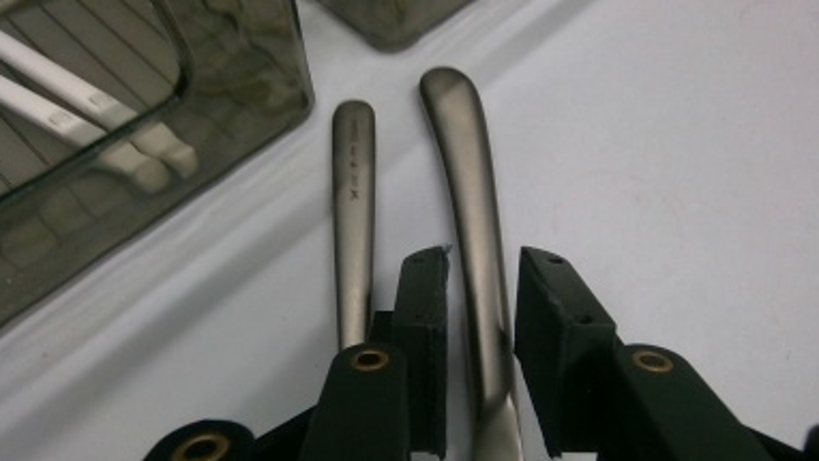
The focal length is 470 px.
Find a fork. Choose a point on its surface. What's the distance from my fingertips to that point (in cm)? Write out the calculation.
Where the fingertips would meet: pixel (481, 288), depth ≈ 11.4 cm
Fork: pixel (354, 215), depth ≈ 13.2 cm
Ahead = object depth - fingertip depth = 13.2 - 11.4 = 1.8 cm
Right of the fingertips ≈ -3.4 cm
Down from the fingertips ≈ -1.9 cm
Straight-line distance = √(ahead² + right² + down²) = √(1.8² + (-3.4)² + (-1.9)²) = 4.3 cm
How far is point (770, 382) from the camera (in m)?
0.12
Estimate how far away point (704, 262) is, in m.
0.14
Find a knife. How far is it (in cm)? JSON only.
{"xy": [470, 183], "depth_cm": 13.6}
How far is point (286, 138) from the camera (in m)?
0.14
